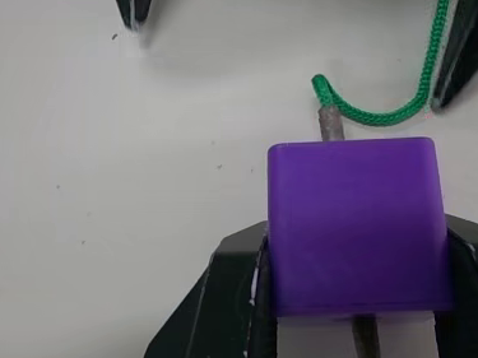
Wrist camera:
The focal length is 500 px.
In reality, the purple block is 2.8 centimeters wide.
